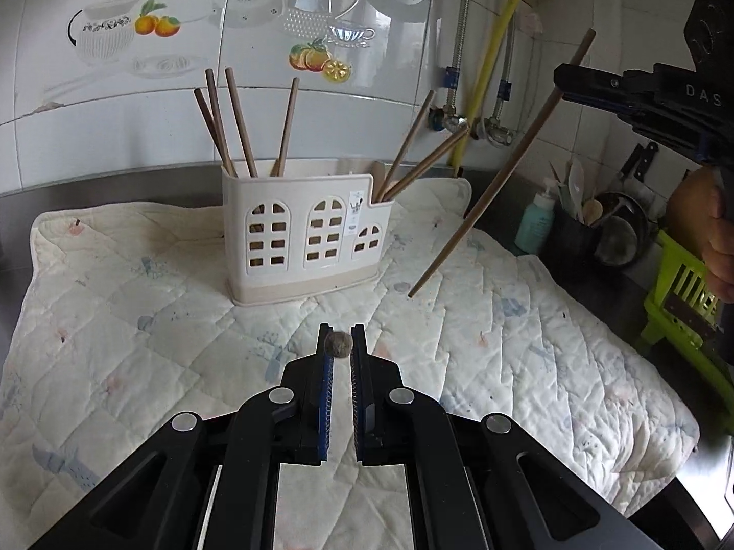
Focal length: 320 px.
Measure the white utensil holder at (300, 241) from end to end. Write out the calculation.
Physical span ~ 15.5 cm
Opposite edges: (305, 160), (311, 295)
Span in the image = sqrt((311 - 305)**2 + (295 - 160)**2) = 135 px
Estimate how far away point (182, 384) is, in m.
0.22
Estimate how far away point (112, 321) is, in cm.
26.3
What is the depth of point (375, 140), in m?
0.51
